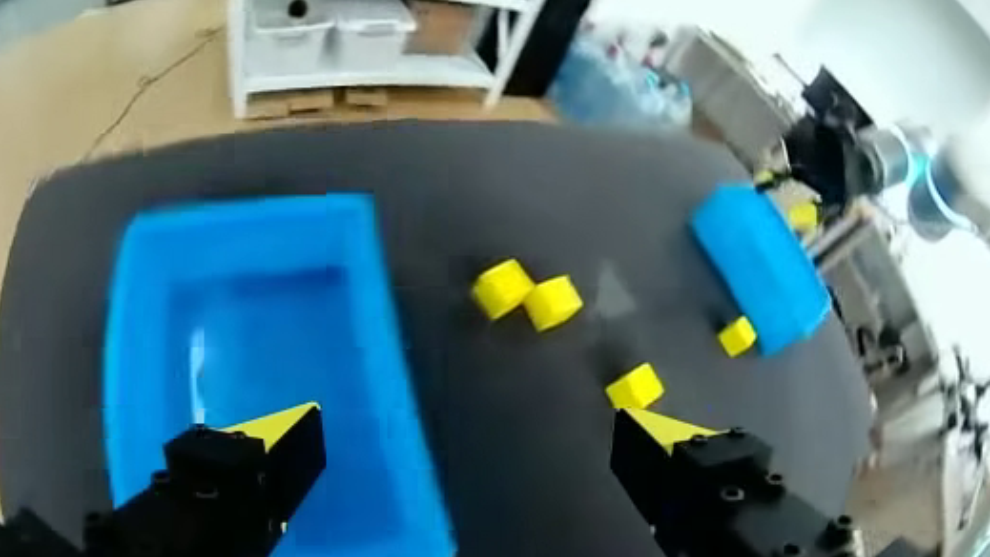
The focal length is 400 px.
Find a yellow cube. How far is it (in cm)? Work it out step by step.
Location: (500, 288)
Opposite edges: (479, 305), (525, 271)
Size in pixels = √((525 − 479)² + (305 − 271)²) = 57 px
Real size ≈ 4.6 cm
Depth = focal length × real size / size in pixels = 400 × 4.6 / 57 = 32.3 cm
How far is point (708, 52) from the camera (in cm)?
227.7
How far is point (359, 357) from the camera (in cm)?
27.0
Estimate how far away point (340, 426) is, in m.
0.241
